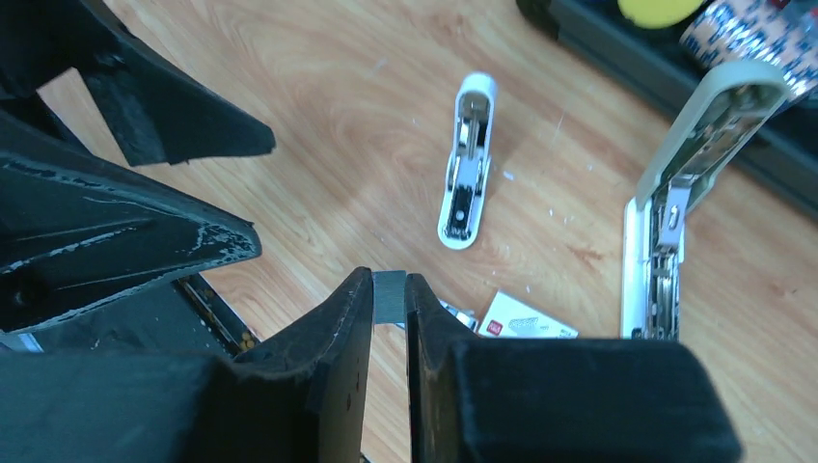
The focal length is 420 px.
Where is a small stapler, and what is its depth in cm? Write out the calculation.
Position in the image: (470, 158)
Edges: (456, 249), (480, 73)
Span in the image = √((480 − 456)² + (249 − 73)²) = 178 px
Physical span ≈ 11.2 cm
Distance = focal length × physical span ÷ span in the image = 420 × 11.2 ÷ 178 = 26.4 cm
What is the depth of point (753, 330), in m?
0.250
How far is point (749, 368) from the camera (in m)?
0.248
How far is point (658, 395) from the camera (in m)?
0.031
